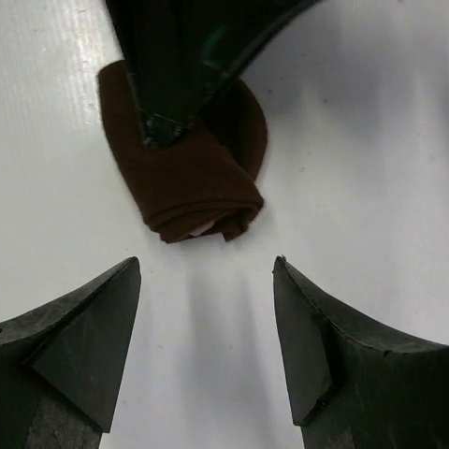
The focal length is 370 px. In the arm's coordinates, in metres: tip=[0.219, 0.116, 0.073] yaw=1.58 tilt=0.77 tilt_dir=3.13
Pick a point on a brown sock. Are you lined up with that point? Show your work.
Brown sock: pixel (193, 187)
Going straight down, the gripper lands at: (207, 242)
Error right in the image ~ -0.007 m
Error up in the image ~ 0.032 m
Image right, in the arm's axes = (cos(yaw), sin(yaw)) = (cos(1.58), sin(1.58)) = (-0.009, 1.000)
Image up, in the arm's axes = (-sin(yaw), cos(yaw)) = (-1.000, -0.009)
Move = error right * image right + error up * image up = -0.007 * (-0.009, 1.000) + 0.032 * (-1.000, -0.009) = (-0.032, -0.007) m
Goal = tip + move = (0.219, 0.116) + (-0.032, -0.007) = (0.187, 0.109) m
Length of the move = sqrt((-0.032)**2 + (-0.007)**2) = 0.033 m
Lined up (within 0.02 m)? 0.033 >= 0.02, so no
